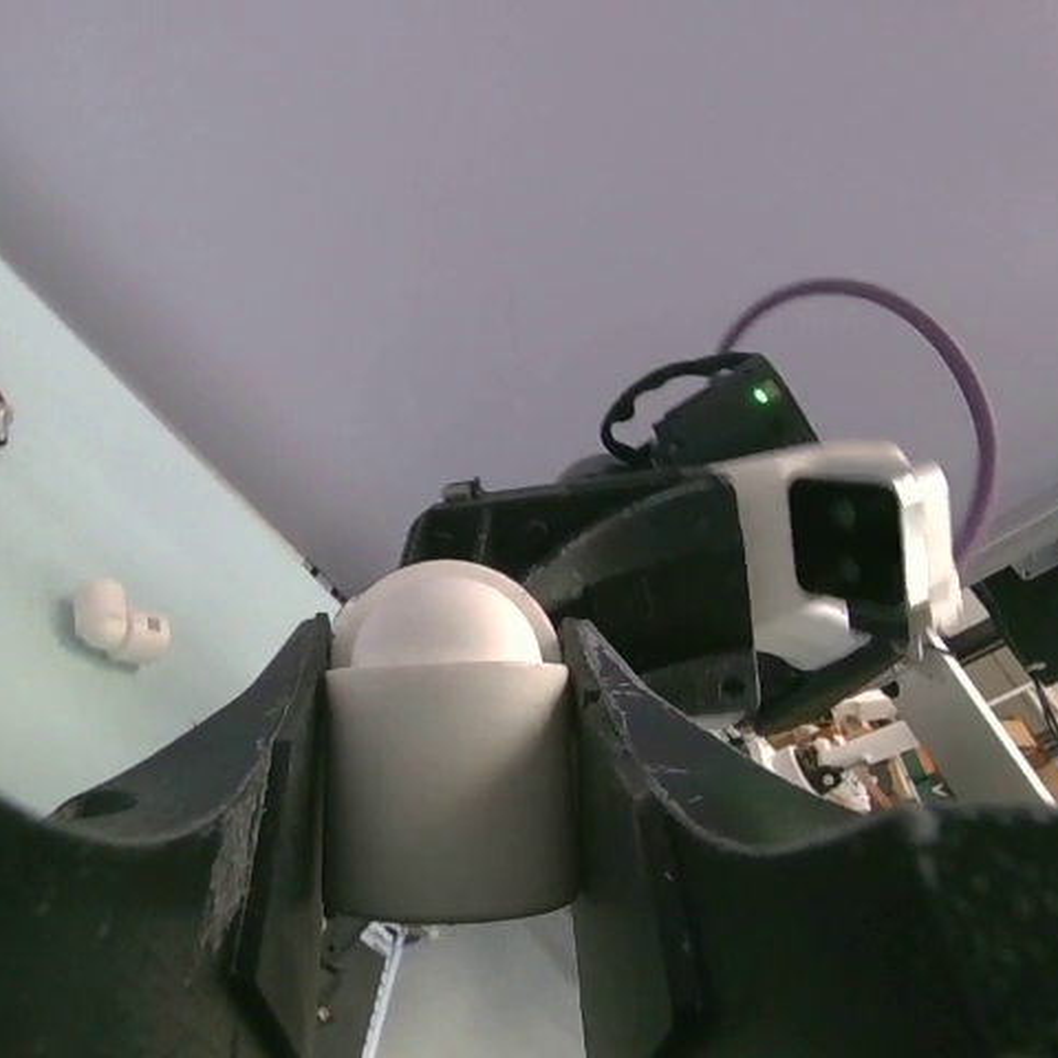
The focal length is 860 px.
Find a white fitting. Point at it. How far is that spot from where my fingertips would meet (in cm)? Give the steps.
Where the fingertips would meet: at (453, 637), depth ≈ 14.9 cm
White fitting: at (448, 814), depth ≈ 11.5 cm
Ahead = object depth - fingertip depth = 11.5 - 14.9 = -3.4 cm
Right of the fingertips ≈ 0.0 cm
Down from the fingertips ≈ 2.0 cm
Total distance = sqrt(ahead^2 + right^2 + down^2) = sqrt((-3.4)^2 + 0.0^2 + 2.0^2) = 3.9 cm
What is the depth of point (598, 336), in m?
0.764
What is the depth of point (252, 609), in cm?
74.3
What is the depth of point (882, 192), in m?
0.684
